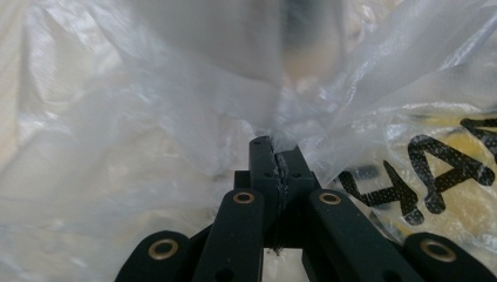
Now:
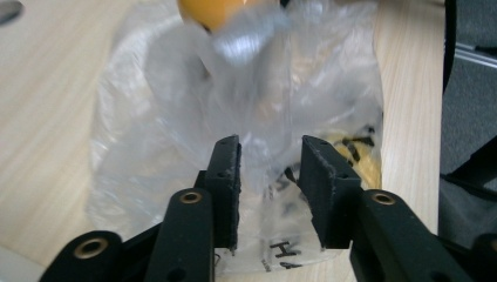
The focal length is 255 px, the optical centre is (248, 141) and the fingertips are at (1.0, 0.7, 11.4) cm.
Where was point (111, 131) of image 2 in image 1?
[49, 101]
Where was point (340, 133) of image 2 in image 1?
[459, 110]
